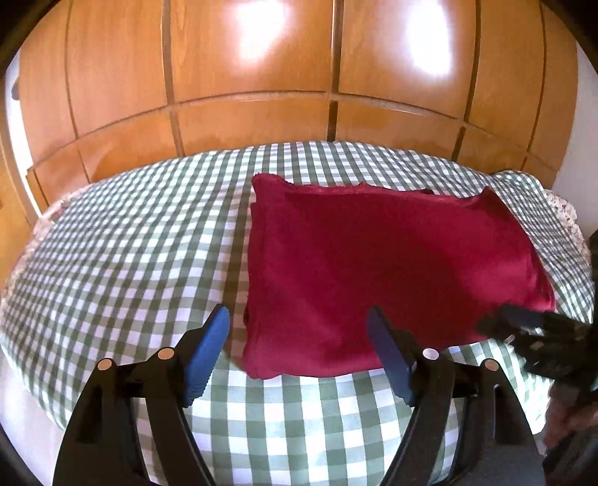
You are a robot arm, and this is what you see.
Do you see a dark red garment anywhere? Yes or no? Answer: yes
Could you check which is nearer to the camera, pixel (223, 81) or pixel (335, 330)? Answer: pixel (335, 330)
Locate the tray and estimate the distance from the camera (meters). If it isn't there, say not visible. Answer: not visible
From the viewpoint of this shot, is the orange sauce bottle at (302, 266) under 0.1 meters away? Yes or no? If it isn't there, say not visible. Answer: not visible
